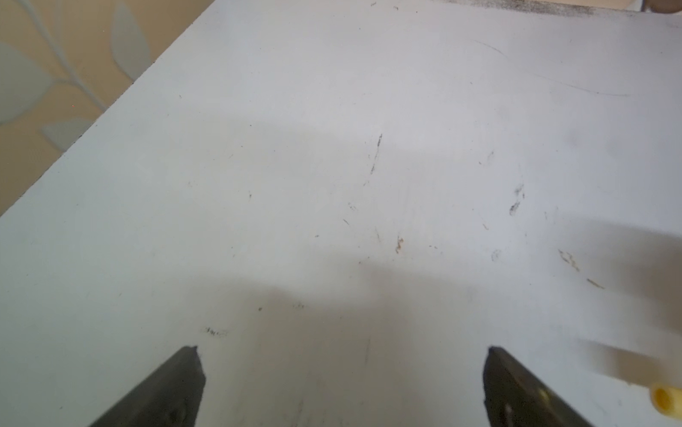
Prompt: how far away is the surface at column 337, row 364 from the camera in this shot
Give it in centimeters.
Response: About 13.8cm.

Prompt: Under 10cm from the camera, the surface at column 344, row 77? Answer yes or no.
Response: No

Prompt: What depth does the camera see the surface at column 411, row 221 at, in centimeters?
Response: The surface at column 411, row 221 sits about 17.4cm away.

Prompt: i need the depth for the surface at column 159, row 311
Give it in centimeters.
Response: It's 15.1cm away.

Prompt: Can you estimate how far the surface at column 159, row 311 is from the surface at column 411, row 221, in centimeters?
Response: Best guess: 14.5cm.

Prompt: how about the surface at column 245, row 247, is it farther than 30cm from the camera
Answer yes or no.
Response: No

